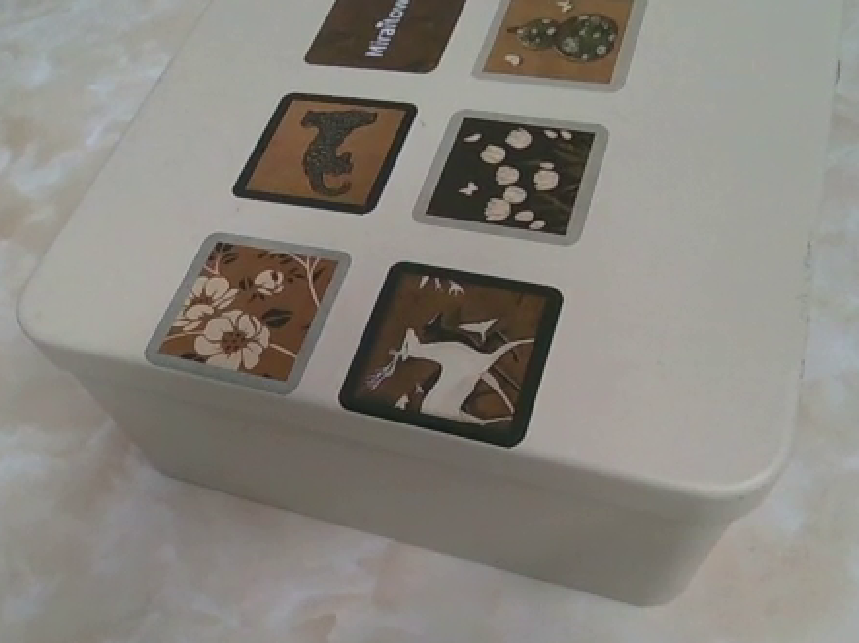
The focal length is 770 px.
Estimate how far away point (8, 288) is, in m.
0.315
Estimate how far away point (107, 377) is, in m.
0.192
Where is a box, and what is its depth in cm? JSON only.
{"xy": [519, 241], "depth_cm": 17.1}
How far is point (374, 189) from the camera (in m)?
0.187
